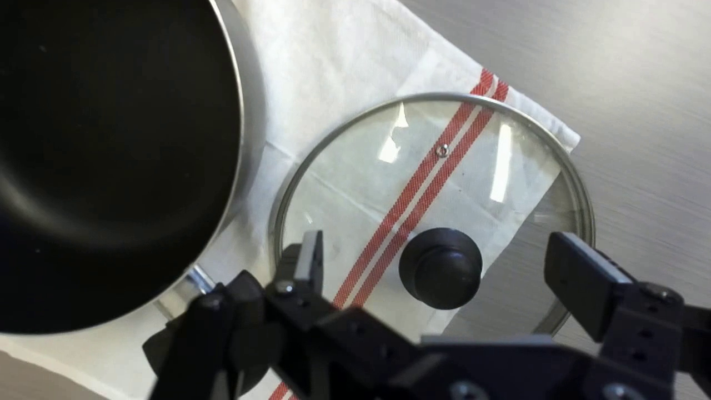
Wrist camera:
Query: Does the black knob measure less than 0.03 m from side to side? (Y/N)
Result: N.
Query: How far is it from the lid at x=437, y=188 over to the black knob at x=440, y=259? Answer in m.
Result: 0.064 m.
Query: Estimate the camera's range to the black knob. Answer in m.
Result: 0.276 m.
